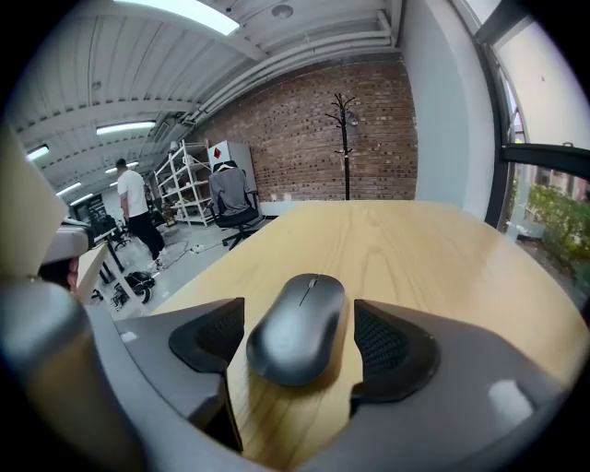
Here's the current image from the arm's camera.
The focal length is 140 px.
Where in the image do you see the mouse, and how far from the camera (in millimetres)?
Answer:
(297, 327), 73 mm
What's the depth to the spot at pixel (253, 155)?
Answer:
approx. 2334 mm
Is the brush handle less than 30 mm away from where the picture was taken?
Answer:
I can't tell, because I don't see any brush handle.
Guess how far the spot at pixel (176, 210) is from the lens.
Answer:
approx. 3828 mm
